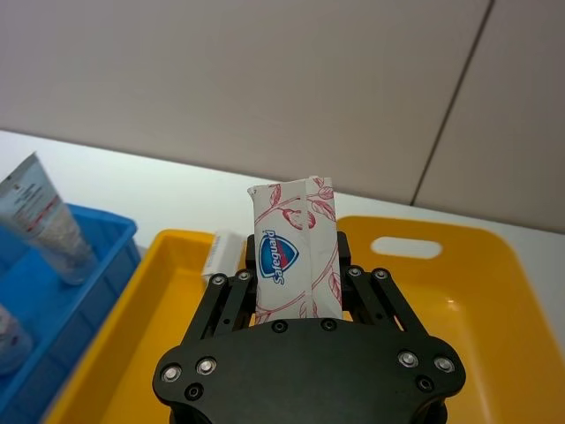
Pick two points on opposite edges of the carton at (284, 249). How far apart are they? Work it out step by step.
Physical span: about 3.6 cm
Edge pixels: (255, 252), (336, 246)
Apparent span = sqrt((336 - 255)^2 + (252 - 246)^2) = 81 px
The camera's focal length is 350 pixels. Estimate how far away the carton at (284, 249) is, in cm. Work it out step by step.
Depth = focal length * physical span / apparent span = 350 * 3.6 / 81 = 15.6 cm
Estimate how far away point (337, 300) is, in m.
0.148
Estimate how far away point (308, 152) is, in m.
0.565
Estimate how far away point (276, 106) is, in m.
0.519
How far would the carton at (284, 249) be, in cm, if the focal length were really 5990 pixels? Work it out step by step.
Depth = focal length * physical span / apparent span = 5990 * 3.6 / 81 = 266.2 cm
